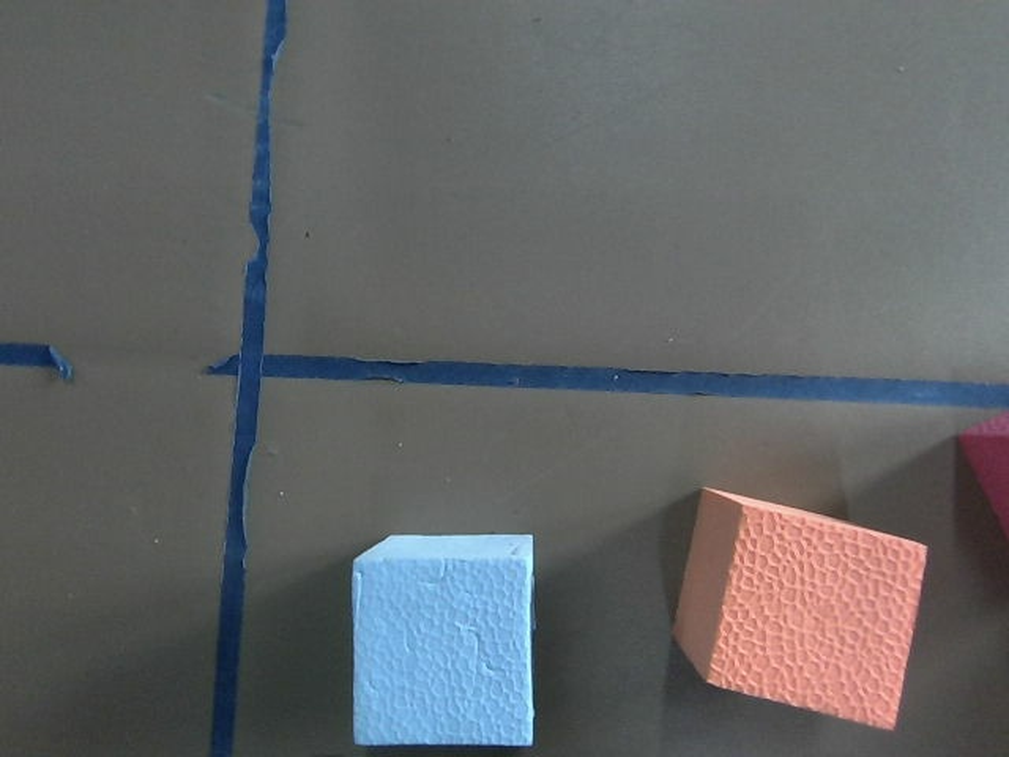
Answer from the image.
The distance between the lens and the top block near (796,611) is 23 centimeters.
The top block near (796,611) has a width of 8 centimeters.
